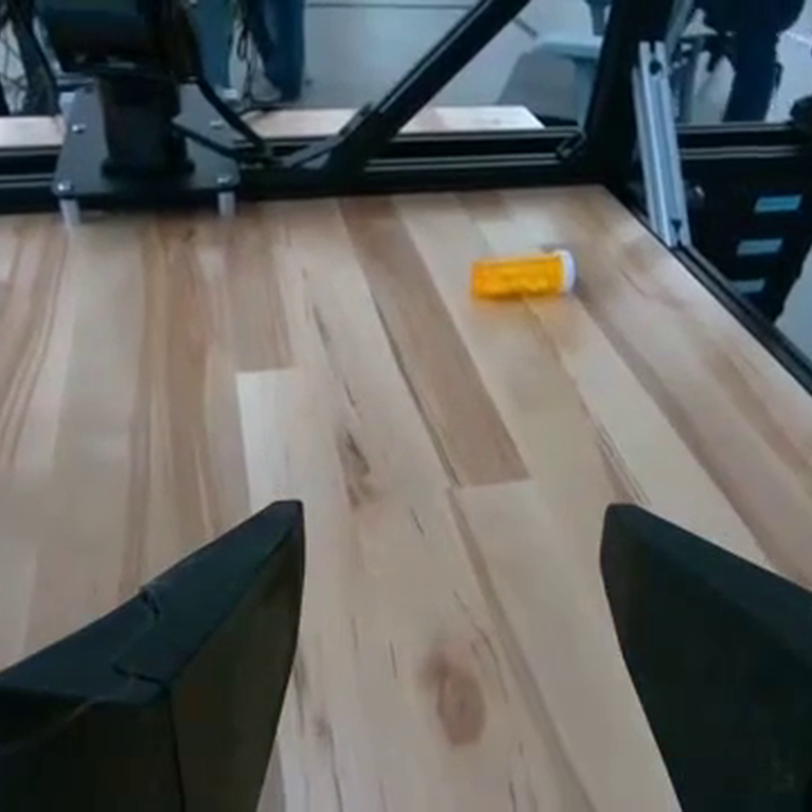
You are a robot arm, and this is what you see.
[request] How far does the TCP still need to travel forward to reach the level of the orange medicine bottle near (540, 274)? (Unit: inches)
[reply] Approximately 14.5in.
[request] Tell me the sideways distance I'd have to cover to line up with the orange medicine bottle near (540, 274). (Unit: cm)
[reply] Approximately 7.6cm right.
